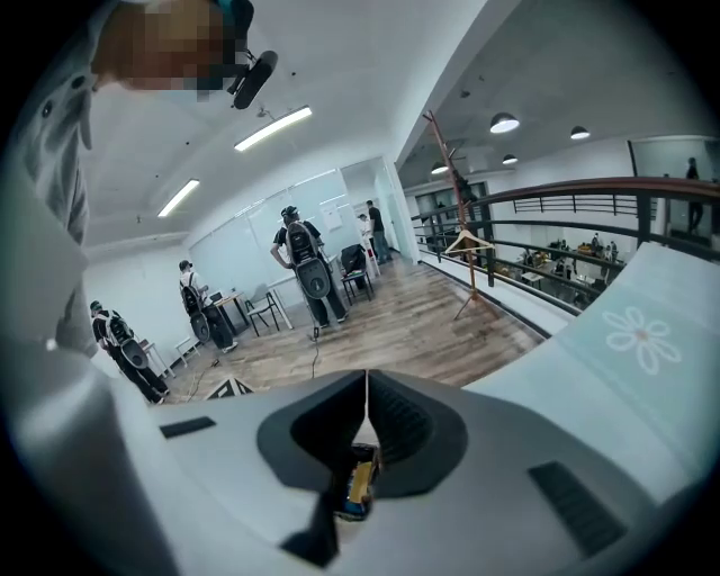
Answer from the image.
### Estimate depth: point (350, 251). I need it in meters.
2.653

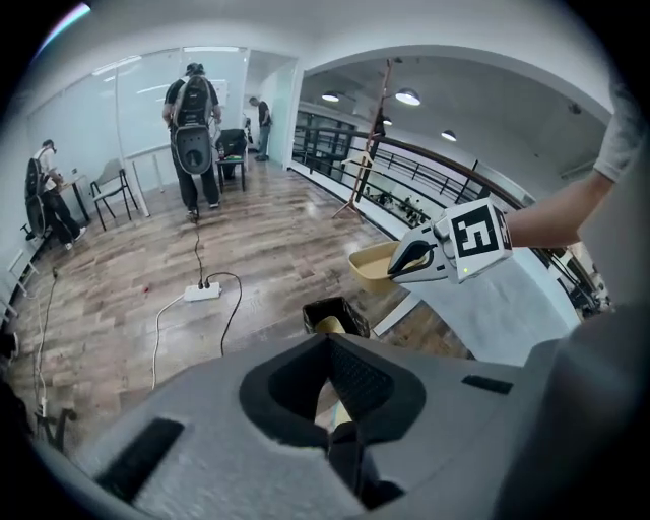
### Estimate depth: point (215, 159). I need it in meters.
1.539

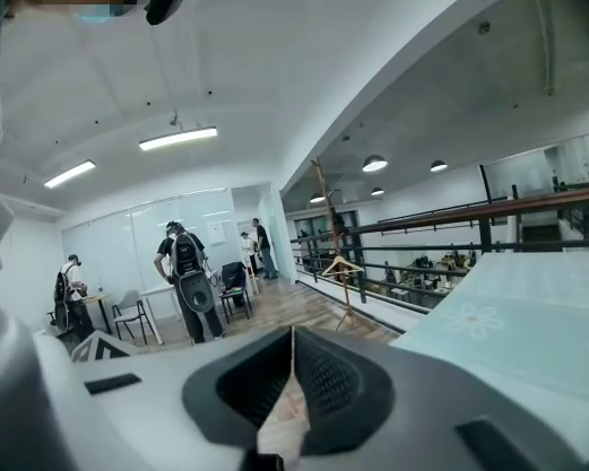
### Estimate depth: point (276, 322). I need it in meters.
2.010

